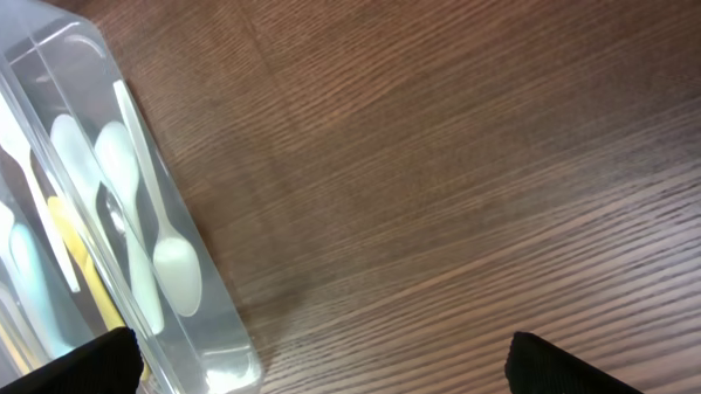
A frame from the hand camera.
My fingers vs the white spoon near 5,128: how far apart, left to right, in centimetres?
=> 23.6 cm to the left, approximately.
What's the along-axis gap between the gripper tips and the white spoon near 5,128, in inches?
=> 8.0 in from the fingertips.
